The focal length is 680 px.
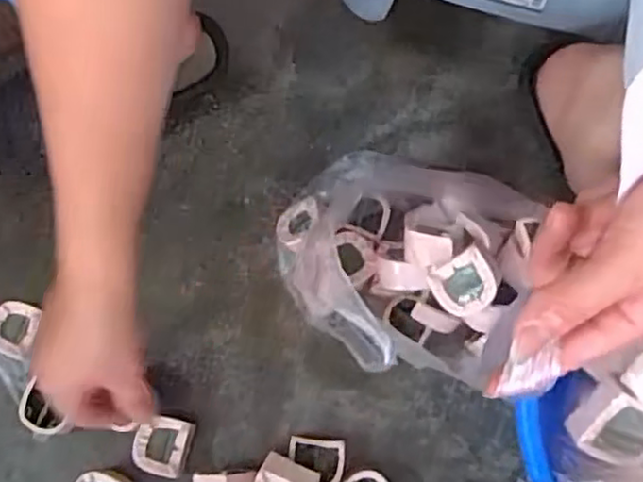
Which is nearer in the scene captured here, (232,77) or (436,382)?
(436,382)

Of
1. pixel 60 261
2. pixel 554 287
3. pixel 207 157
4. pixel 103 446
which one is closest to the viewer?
pixel 554 287

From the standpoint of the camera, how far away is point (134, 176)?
38.2cm

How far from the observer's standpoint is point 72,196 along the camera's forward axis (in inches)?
14.50

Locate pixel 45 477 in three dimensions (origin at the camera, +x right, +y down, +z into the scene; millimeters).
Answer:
(-239, 206, 581)

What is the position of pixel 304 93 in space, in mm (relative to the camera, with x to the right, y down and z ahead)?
(-17, -143, 668)

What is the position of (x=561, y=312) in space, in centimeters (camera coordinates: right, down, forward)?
(10.1, 3.0, 28.9)

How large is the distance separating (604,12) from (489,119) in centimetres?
13.0

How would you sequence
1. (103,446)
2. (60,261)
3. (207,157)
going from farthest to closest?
(207,157) > (103,446) > (60,261)

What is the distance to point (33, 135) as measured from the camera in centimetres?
62.6

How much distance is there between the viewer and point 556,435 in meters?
0.431

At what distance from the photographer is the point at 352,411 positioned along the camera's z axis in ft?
1.945

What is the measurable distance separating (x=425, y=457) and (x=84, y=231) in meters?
0.363

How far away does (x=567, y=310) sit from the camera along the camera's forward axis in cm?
28.8

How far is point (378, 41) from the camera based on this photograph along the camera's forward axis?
2.235 ft

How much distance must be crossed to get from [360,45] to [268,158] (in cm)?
14.9

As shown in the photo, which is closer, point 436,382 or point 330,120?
point 436,382

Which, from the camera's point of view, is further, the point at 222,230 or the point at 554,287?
the point at 222,230

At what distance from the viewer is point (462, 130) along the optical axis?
0.651 metres

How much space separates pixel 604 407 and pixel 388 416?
21.7 cm

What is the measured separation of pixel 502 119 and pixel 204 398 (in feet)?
1.232

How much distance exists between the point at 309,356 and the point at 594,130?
0.980 feet

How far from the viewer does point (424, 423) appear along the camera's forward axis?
1.943 feet
